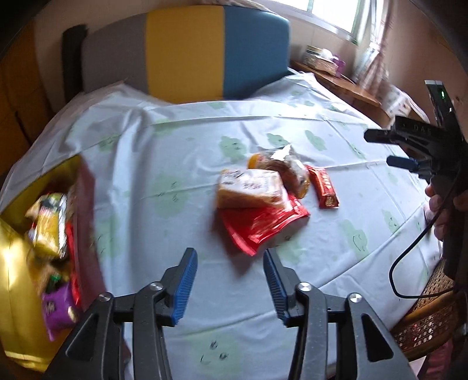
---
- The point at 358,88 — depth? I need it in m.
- about 0.867 metres
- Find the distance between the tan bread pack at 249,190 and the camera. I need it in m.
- about 0.192 metres
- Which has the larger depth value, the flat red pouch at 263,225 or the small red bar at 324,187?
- the small red bar
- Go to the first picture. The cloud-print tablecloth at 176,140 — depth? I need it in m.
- about 0.283 metres
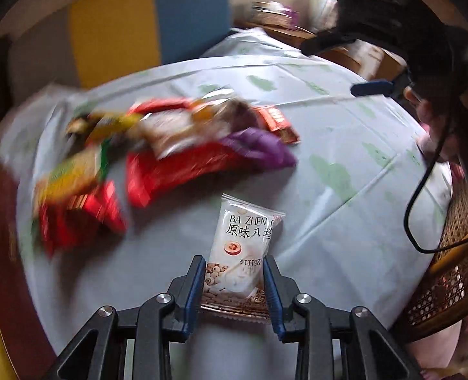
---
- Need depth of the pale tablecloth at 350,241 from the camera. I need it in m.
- about 0.160 metres
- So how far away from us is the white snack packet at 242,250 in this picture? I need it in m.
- about 0.122 metres
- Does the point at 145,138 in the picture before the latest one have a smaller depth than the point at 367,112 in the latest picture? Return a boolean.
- true
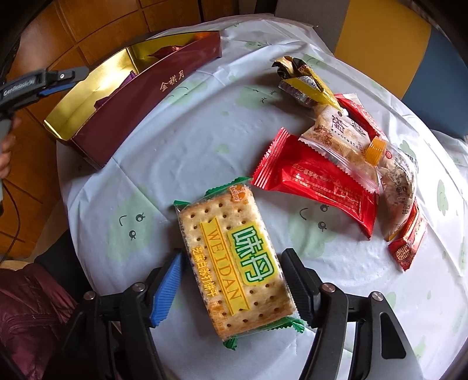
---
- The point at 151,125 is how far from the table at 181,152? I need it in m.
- about 0.067 metres
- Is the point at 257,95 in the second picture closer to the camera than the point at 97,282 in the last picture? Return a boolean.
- false
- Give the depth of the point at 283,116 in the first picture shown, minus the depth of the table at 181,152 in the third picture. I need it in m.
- 0.224 metres
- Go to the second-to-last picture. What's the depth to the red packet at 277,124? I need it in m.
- about 0.229 metres
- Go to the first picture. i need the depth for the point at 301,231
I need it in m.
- about 0.211 metres
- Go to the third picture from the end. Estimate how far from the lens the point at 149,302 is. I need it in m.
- about 0.063 metres
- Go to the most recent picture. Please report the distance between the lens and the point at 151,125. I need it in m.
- about 0.176 metres
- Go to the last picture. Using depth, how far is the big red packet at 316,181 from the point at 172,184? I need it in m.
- about 0.113 metres
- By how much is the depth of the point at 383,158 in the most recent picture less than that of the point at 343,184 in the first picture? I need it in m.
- 0.178 metres
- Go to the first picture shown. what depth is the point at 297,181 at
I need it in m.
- about 0.235 metres
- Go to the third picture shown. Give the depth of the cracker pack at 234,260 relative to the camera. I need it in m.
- about 0.099 metres
